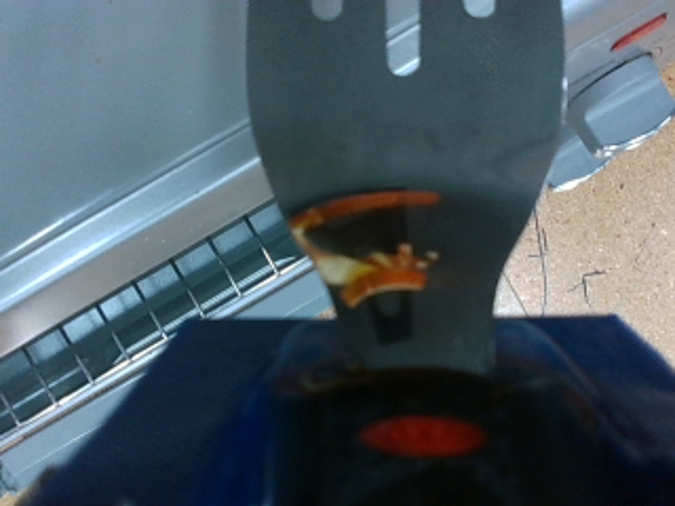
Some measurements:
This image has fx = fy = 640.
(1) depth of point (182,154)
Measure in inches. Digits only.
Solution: 6.3
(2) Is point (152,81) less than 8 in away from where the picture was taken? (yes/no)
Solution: Yes
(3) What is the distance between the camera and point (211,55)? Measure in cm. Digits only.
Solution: 15.9
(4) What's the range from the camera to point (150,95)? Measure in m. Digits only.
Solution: 0.159
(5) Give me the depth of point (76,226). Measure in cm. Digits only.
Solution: 16.1
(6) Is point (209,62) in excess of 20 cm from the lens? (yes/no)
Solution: No
